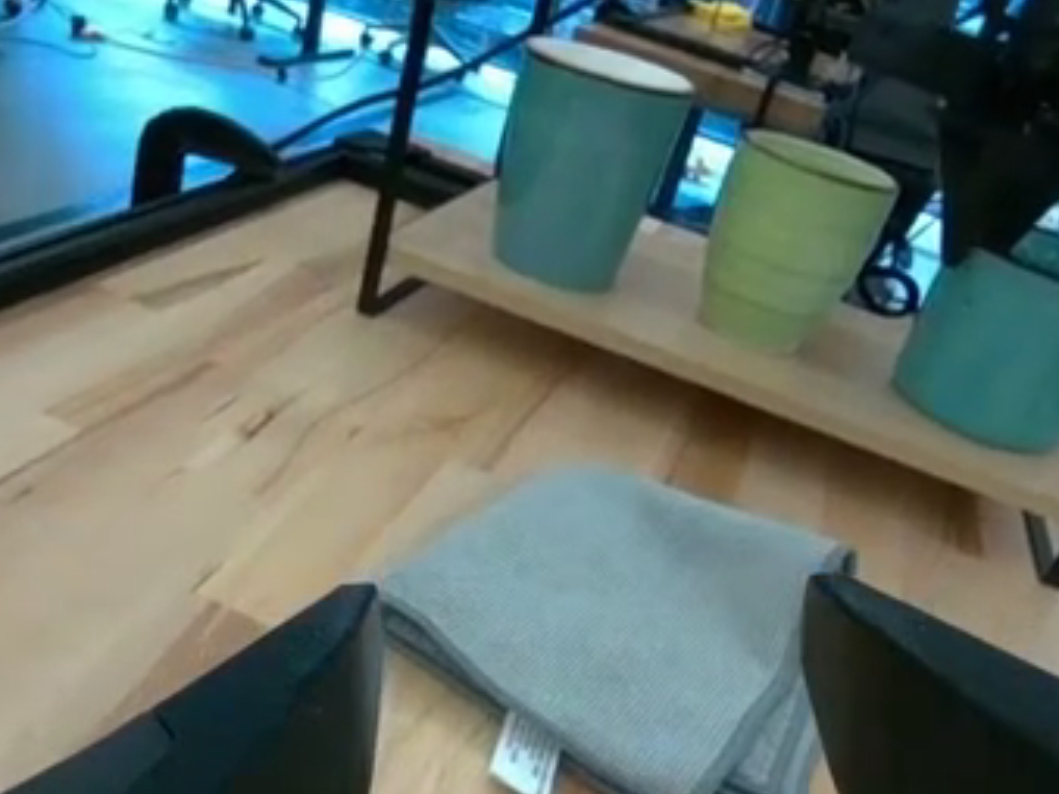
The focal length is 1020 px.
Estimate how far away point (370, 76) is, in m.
4.580
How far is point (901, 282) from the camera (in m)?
0.702
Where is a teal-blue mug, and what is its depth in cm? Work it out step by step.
Position in the image: (598, 110)
Endpoints: (503, 142), (652, 191)
Apparent size = √((652 − 503)² + (191 − 142)²) = 157 px
Actual size ≈ 8.6 cm
Depth = focal length × actual size / apparent size = 1020 × 8.6 / 157 = 55.9 cm
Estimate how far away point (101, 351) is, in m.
0.480
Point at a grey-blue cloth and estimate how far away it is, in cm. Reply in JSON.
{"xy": [598, 604], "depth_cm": 38.3}
